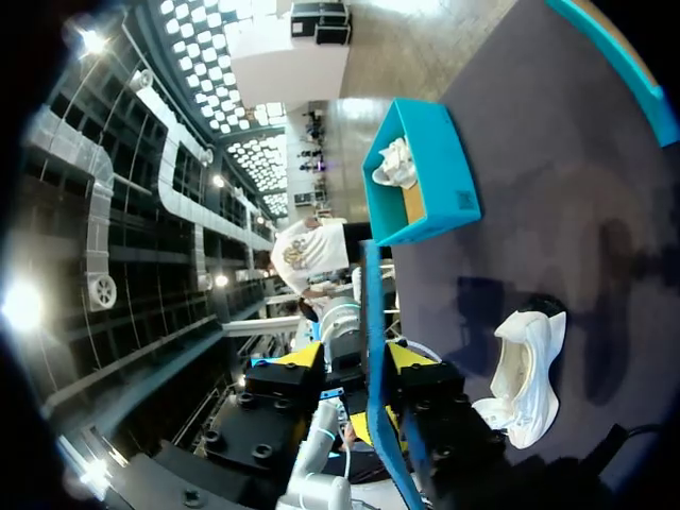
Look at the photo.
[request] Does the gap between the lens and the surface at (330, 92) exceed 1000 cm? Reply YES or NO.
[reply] NO
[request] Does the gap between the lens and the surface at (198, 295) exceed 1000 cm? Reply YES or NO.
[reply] NO
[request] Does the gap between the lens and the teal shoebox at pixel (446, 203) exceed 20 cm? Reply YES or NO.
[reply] YES
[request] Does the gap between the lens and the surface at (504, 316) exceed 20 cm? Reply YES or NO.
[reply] YES
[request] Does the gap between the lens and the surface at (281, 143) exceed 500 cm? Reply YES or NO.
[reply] YES
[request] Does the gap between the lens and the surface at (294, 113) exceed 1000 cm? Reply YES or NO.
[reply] NO
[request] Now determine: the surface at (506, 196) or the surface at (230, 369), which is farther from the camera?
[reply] surface at (230, 369)
